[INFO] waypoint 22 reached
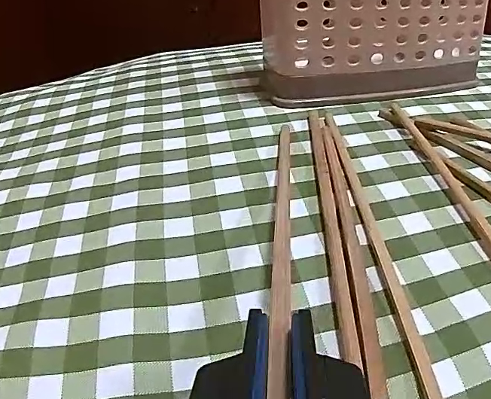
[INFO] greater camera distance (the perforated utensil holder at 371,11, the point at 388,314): the perforated utensil holder at 371,11
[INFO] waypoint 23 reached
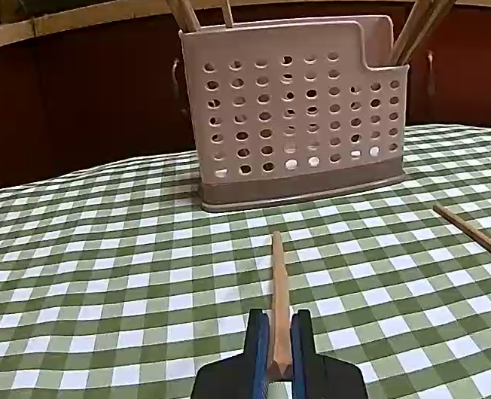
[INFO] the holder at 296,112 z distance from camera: 35.9cm
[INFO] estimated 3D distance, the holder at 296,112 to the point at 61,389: 25.9cm
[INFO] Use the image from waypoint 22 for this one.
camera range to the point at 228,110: 33.8cm
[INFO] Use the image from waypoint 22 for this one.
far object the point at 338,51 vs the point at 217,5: the point at 217,5
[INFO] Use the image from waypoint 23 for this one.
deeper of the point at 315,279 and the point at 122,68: the point at 122,68
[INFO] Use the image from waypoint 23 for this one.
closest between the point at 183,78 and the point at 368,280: the point at 368,280
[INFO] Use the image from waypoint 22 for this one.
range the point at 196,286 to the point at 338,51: 20.3cm
